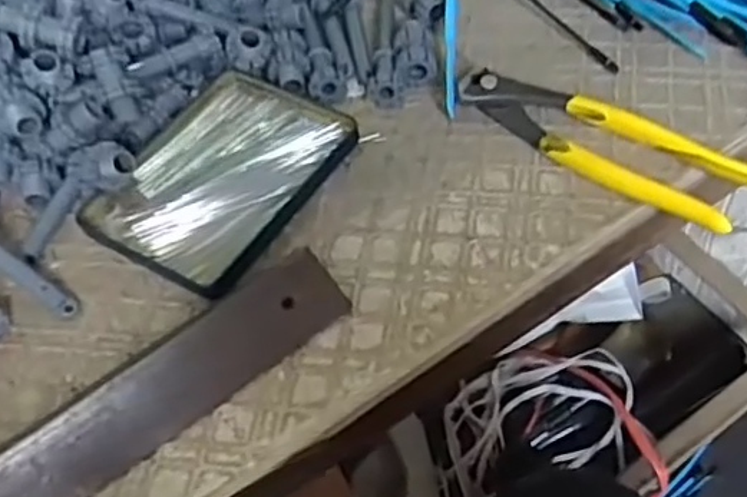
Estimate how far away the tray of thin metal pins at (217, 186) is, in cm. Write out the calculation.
Edge pixels: (294, 94), (141, 265)
True size: about 12.2 cm
Apparent size = sqrt((294 - 141)^2 + (265 - 94)^2) = 229 px
Focal length: about 800 px
Distance = focal length * true size / apparent size = 800 * 12.2 / 229 = 42.6 cm
